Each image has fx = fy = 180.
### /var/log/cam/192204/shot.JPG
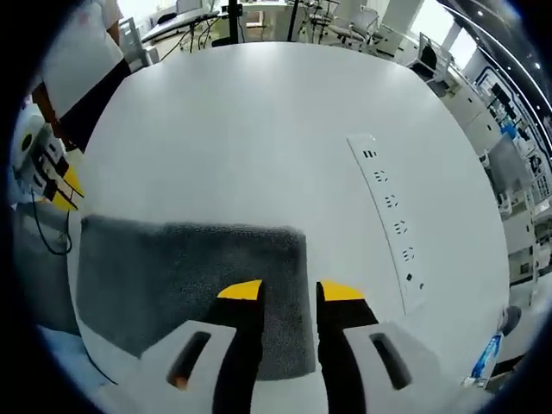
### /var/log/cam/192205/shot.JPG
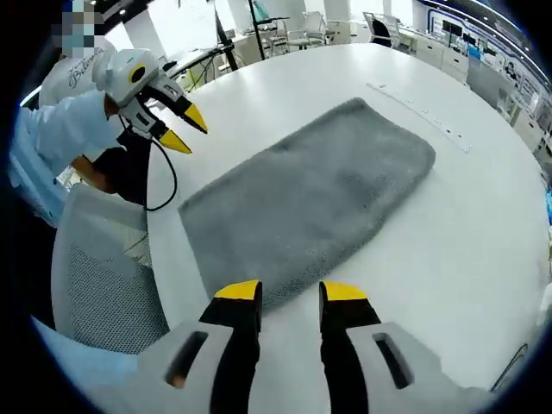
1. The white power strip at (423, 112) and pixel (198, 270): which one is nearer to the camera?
pixel (198, 270)
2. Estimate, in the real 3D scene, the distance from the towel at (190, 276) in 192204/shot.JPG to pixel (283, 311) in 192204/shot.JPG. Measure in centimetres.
10.6
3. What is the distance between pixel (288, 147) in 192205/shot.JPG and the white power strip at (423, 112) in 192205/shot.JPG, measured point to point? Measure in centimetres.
31.7
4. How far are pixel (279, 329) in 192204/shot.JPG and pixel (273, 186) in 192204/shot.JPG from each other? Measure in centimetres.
16.6
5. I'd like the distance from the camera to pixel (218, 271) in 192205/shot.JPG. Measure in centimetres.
19.0
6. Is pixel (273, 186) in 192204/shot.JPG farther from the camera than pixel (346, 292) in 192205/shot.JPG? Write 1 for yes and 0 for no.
1
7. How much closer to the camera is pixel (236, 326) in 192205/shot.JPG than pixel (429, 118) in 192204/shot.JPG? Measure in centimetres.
29.2
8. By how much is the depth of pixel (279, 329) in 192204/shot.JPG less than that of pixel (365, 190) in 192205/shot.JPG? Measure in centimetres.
4.8
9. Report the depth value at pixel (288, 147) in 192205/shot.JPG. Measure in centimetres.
26.4
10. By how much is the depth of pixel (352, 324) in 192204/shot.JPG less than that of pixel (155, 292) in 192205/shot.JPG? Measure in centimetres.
15.0
